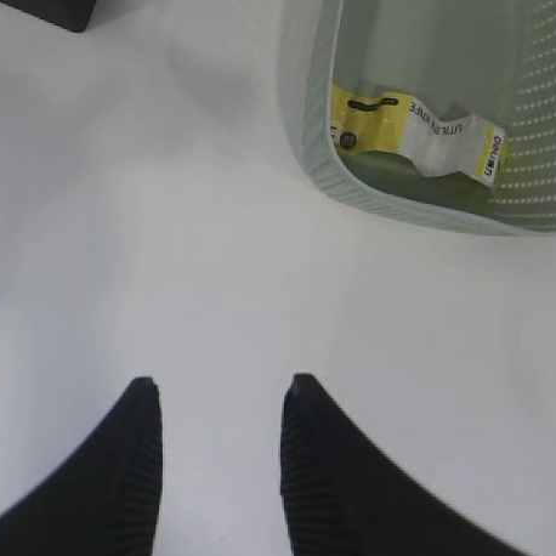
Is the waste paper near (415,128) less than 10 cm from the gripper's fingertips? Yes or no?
no
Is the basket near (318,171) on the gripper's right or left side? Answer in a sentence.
Relative to my fingers, the basket near (318,171) is on my right.
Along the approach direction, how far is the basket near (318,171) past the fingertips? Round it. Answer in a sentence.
The approach-axis offset between the TCP and the basket near (318,171) is 0.22 m.
